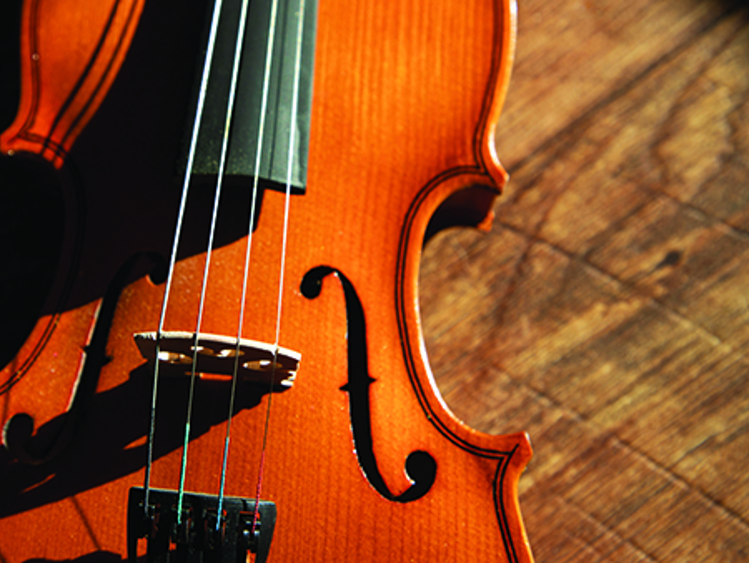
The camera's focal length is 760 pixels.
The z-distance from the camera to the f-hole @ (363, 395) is 206 mm.
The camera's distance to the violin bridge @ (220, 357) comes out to 194 mm.
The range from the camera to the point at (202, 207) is 224 mm.
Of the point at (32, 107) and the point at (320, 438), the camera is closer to the point at (320, 438).
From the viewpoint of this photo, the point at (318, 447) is 198 mm away.
